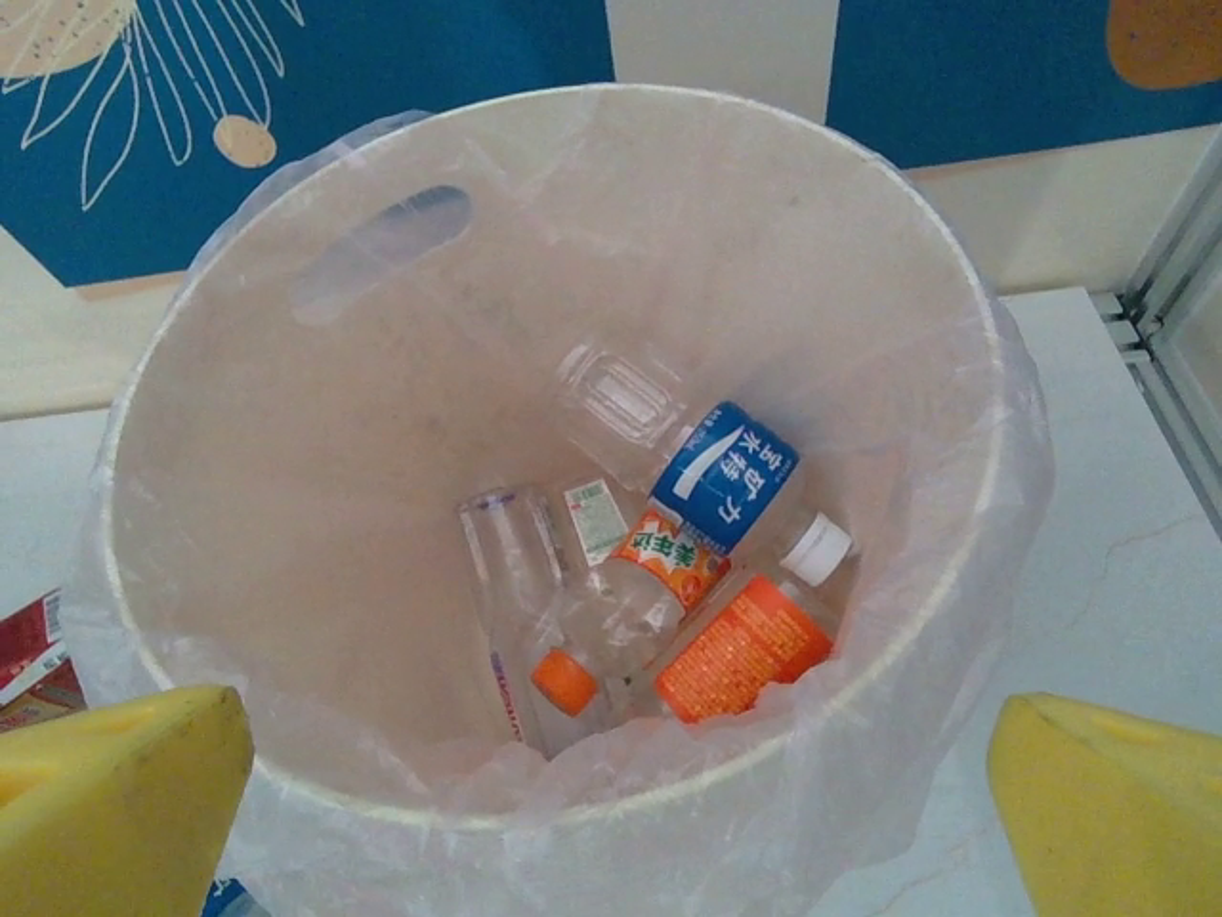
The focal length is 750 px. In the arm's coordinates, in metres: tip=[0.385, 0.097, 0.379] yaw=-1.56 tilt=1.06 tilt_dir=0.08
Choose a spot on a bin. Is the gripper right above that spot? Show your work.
Bin: pixel (287, 497)
Spot straight below the gripper: (656, 807)
Gap right in the picture ≈ -0.150 m
Gap up in the picture ≈ 0.129 m
Picture right, in the arm's axes = (cos(yaw), sin(yaw)) = (cos(-1.56), sin(-1.56)) = (0.011, -1.000)
Picture up, in the arm's axes = (-sin(yaw), cos(yaw)) = (1.000, 0.011)
Move = gap right × picture right + gap up × picture up = -0.150 × (0.011, -1.000) + 0.129 × (1.000, 0.011) = (0.127, 0.151) m
Goal = tip + move = (0.385, 0.097) + (0.127, 0.151) = (0.512, 0.248) m
Length of the move = √(0.127² + 0.151²) = 0.197 m
Lined up (within 0.02 m)? 0.197 ≥ 0.02, so no
